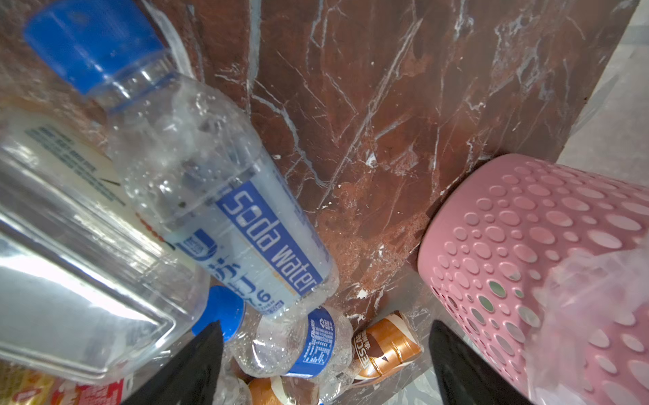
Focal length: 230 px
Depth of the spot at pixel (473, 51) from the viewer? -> 18.2 cm
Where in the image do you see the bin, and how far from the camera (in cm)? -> (529, 246), 19.3 cm
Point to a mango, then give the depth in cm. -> can't see any mango
